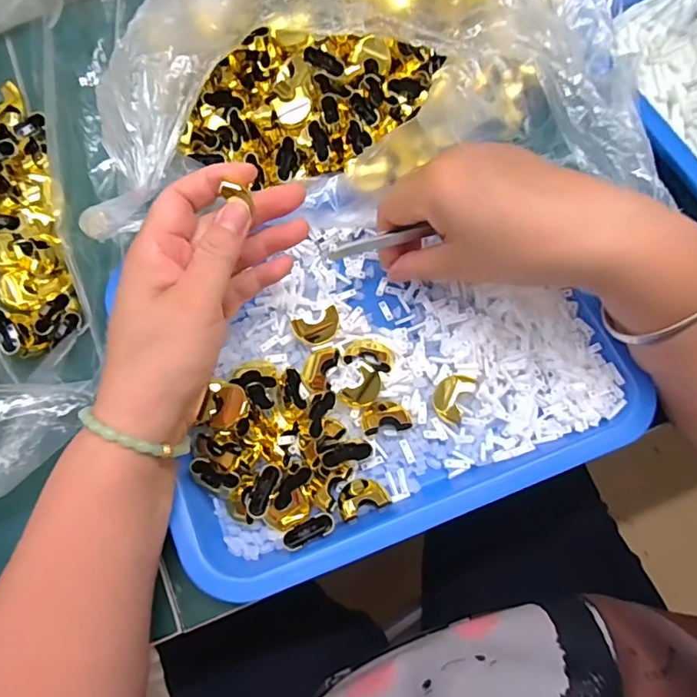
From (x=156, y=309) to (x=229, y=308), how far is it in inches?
2.50

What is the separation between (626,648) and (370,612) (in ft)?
1.22

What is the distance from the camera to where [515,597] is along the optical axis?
580mm

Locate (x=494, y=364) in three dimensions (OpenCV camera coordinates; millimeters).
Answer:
(87, 10, 322)

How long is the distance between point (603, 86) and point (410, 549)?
1.597 ft

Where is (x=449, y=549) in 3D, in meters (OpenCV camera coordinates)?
(0.116, 0.235, 0.609)

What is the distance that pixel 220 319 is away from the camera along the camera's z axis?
24.9 cm

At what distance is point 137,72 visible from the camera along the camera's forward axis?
25.8cm

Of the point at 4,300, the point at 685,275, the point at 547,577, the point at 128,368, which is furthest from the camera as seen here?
the point at 547,577

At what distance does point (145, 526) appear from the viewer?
0.797ft

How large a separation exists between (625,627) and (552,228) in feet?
0.72

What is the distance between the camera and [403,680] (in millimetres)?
286

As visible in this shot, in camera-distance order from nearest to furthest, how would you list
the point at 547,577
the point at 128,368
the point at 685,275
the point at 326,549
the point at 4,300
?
the point at 128,368
the point at 685,275
the point at 326,549
the point at 4,300
the point at 547,577

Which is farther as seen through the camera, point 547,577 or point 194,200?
point 547,577

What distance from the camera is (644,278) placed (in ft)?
0.83

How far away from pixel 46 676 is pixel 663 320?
333 millimetres

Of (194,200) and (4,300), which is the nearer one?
(194,200)

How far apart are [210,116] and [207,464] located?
0.770ft

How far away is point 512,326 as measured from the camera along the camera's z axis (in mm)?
334

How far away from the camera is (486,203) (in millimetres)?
262

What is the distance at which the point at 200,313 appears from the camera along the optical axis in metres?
0.24

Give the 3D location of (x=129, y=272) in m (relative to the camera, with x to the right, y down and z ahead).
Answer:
(-0.104, -0.036, 0.238)

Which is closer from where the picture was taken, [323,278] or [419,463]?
[419,463]
